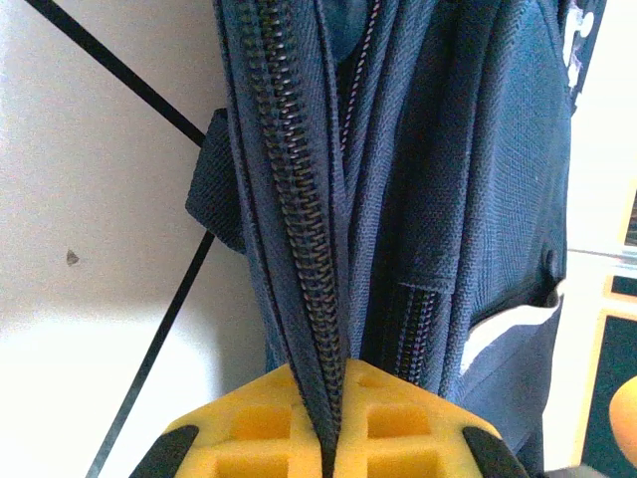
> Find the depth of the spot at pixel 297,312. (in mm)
Roughly 65 mm.
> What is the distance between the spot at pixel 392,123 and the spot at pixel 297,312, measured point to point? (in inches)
Roughly 2.3 in.
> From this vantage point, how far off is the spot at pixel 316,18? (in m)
Roughly 0.070 m.
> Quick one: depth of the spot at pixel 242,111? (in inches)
Roughly 2.4 in.
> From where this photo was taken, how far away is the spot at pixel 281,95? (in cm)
Roughly 6.0 cm.
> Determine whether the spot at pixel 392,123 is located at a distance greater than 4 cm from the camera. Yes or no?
Yes.
